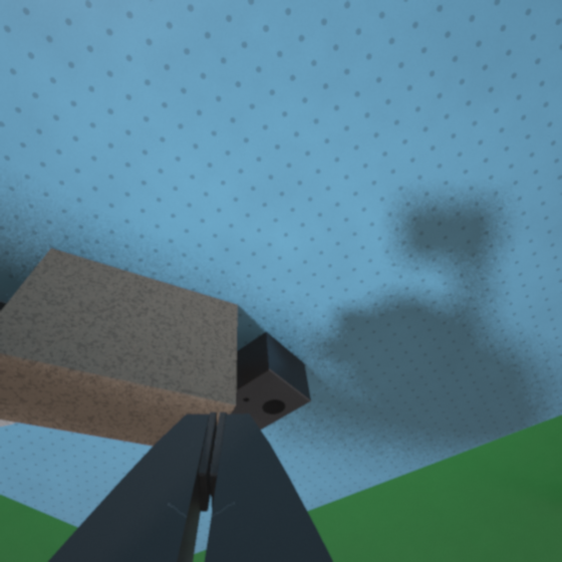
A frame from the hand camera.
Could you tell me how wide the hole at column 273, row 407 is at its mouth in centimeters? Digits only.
1.6

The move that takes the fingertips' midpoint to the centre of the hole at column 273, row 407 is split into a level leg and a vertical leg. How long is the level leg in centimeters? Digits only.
13.6

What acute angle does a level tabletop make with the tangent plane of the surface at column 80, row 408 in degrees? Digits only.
0

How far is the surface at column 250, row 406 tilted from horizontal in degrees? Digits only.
1

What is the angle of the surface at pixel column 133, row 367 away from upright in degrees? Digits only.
0

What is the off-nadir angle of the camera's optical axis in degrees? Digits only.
35

